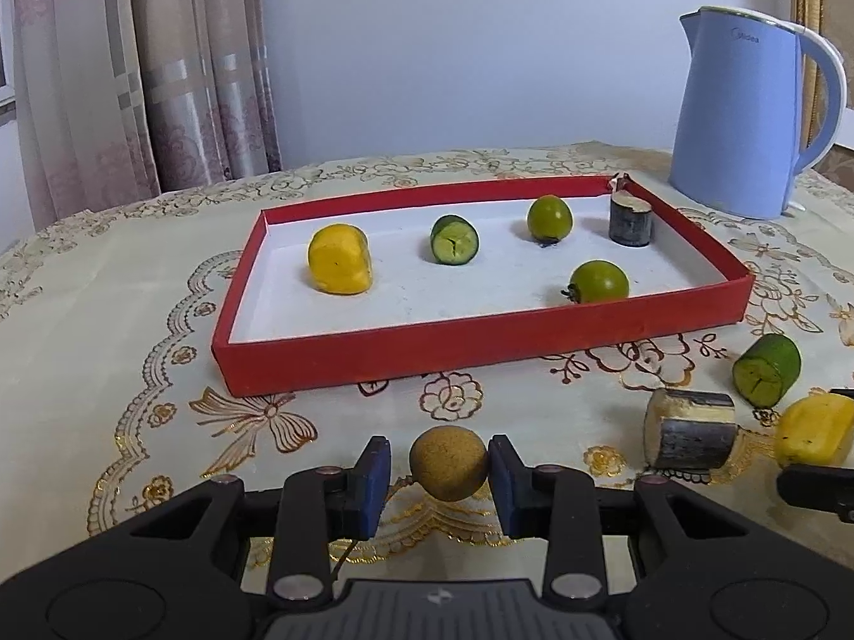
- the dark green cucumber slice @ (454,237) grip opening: 1.3 inches
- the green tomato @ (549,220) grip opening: 1.4 inches
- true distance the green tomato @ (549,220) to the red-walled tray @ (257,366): 9.1 inches
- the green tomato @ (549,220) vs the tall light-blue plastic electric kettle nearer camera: the green tomato
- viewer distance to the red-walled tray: 8.5 inches
